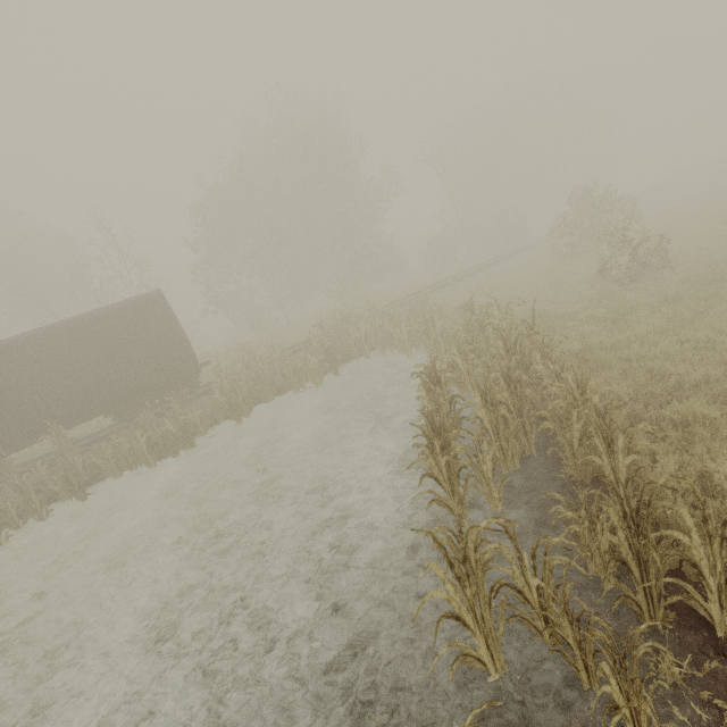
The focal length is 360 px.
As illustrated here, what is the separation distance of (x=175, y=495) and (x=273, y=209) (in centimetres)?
2214

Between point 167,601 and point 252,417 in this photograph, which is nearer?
point 167,601

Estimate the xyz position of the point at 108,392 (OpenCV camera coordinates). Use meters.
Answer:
(-10.07, 1.14, 14.36)

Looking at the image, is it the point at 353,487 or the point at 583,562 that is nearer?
the point at 583,562

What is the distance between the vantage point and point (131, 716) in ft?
15.7

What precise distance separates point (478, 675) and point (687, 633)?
2.05m

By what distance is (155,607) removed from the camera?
6.54 metres

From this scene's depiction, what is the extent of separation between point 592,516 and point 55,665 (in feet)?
28.5

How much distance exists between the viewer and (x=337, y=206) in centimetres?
2930

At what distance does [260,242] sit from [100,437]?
16.3 meters

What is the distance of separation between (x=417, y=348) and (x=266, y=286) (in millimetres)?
24214

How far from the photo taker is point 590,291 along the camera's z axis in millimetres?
12453

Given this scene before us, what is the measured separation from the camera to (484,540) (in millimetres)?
4445

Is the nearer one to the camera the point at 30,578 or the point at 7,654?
the point at 7,654

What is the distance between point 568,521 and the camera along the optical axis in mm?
5082

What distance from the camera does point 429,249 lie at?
32312 millimetres

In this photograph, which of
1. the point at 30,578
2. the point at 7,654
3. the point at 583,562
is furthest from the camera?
the point at 30,578

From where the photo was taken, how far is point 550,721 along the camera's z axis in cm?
329

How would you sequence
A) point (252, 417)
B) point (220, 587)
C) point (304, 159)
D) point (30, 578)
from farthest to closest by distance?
1. point (304, 159)
2. point (252, 417)
3. point (30, 578)
4. point (220, 587)

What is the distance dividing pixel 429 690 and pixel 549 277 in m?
16.9

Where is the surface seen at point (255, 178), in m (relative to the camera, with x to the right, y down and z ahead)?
(-7.87, -13.39, 26.36)
